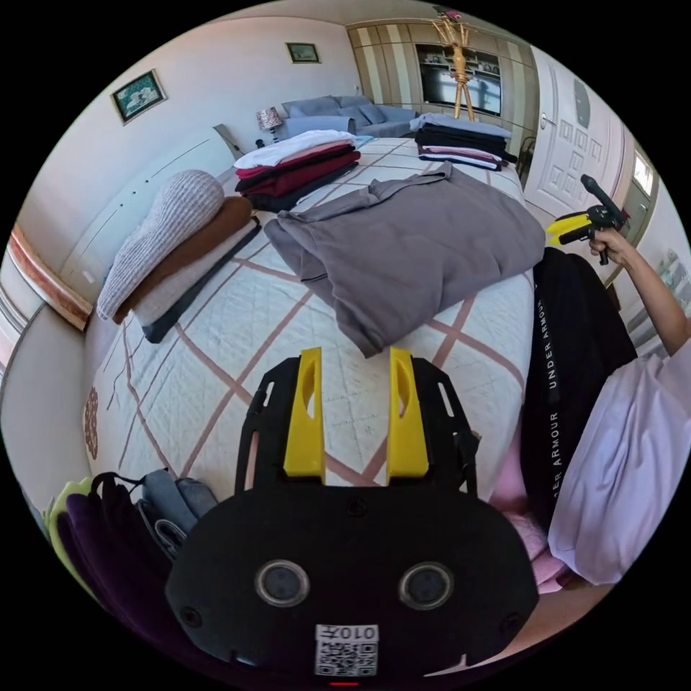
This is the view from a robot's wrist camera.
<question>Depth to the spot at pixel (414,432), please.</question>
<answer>By my estimate, the spot at pixel (414,432) is 7.3 cm from the camera.</answer>
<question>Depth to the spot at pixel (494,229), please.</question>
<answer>By my estimate, the spot at pixel (494,229) is 28.3 cm from the camera.</answer>
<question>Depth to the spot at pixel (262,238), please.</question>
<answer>By my estimate, the spot at pixel (262,238) is 40.8 cm from the camera.</answer>
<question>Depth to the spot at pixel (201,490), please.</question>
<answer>By my estimate, the spot at pixel (201,490) is 18.1 cm from the camera.</answer>
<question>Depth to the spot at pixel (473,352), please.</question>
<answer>By my estimate, the spot at pixel (473,352) is 21.7 cm from the camera.</answer>
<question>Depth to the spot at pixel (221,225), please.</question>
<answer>By my estimate, the spot at pixel (221,225) is 33.1 cm from the camera.</answer>
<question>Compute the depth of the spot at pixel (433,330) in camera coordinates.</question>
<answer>In camera coordinates, the spot at pixel (433,330) has a depth of 23.6 cm.</answer>
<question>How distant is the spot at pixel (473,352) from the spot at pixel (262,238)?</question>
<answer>From the spot at pixel (262,238) to the spot at pixel (473,352) it is 48.7 cm.</answer>
